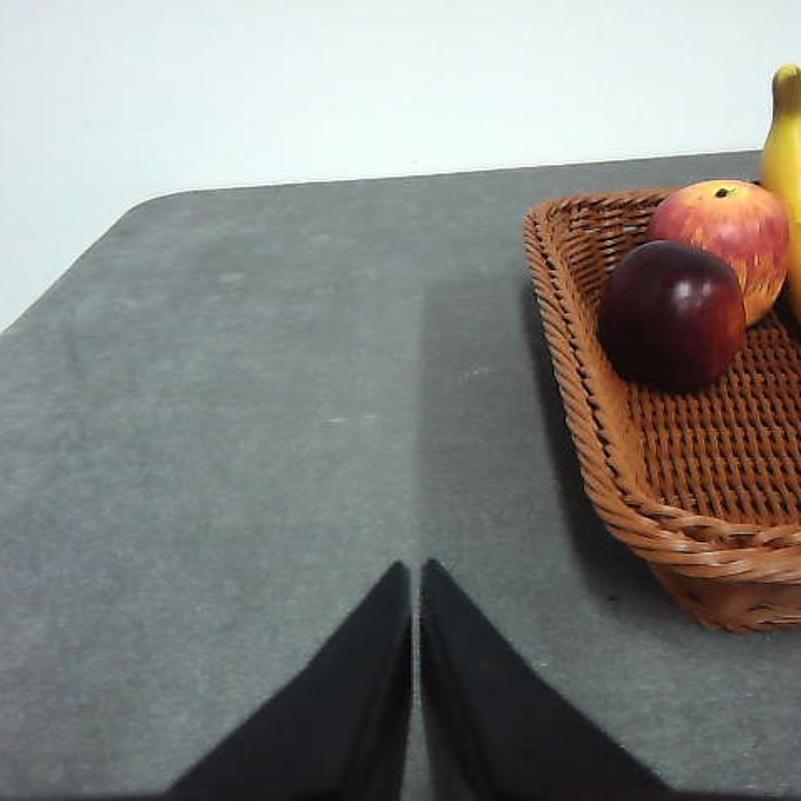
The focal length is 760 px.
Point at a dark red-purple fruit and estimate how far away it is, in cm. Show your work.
Pixel: (673, 304)
Edge pixels: (602, 295), (743, 336)
Apparent size = sqrt((743 - 602)**2 + (336 - 295)**2) = 147 px
Physical size ~ 6.2 cm
Distance from the camera = focal length * physical size / apparent size = 760 * 6.2 / 147 = 32.1 cm
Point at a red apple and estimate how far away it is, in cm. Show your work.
Pixel: (731, 217)
Edge pixels: (680, 190), (783, 279)
Apparent size = sqrt((783 - 680)**2 + (279 - 190)**2) = 136 px
Physical size ~ 6.7 cm
Distance from the camera = focal length * physical size / apparent size = 760 * 6.7 / 136 = 37.4 cm
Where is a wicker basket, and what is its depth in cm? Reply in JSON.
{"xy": [776, 501], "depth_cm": 28.1}
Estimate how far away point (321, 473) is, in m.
0.337
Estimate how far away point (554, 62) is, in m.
0.660
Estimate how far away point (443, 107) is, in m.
0.678
